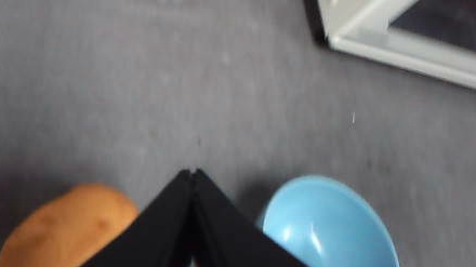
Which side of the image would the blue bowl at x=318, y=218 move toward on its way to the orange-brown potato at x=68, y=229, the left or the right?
left
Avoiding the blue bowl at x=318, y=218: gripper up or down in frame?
up
